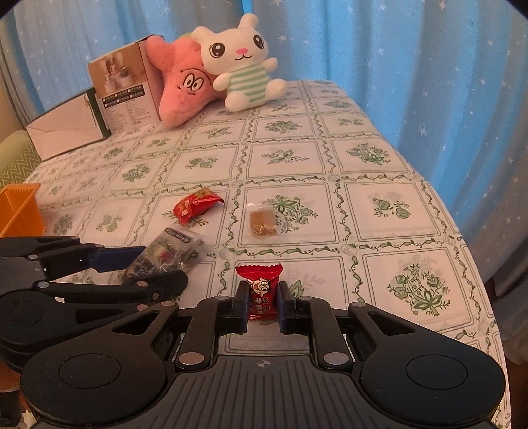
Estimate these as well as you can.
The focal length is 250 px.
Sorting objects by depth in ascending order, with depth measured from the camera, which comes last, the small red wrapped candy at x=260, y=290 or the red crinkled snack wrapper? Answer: The red crinkled snack wrapper
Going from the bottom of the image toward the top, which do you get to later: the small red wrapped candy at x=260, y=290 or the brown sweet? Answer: The brown sweet
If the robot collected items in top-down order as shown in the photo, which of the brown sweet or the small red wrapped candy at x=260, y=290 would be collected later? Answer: The small red wrapped candy
